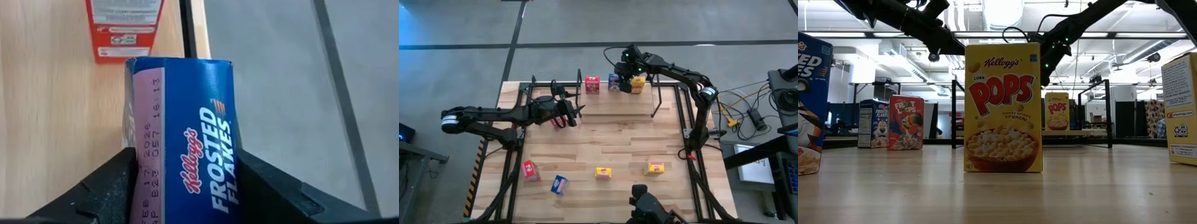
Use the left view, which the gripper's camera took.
the blue box seen at (185, 164) sideways distance from gripper (mm; use signs: + is right):
-4
the blue box seen at (185, 164) range from camera (mm):
84
